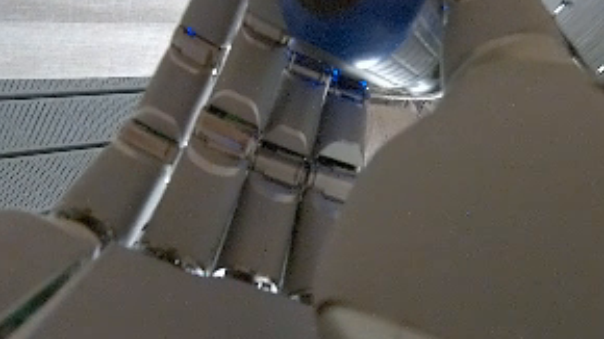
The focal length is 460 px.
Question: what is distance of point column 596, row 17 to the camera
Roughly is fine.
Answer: about 204 cm

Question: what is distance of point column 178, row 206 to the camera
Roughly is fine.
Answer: about 10 cm

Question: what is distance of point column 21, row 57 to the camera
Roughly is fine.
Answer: about 64 cm

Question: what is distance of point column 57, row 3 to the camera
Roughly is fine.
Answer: about 60 cm

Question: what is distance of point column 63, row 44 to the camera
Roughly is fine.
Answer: about 66 cm

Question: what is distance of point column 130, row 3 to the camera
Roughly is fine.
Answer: about 65 cm

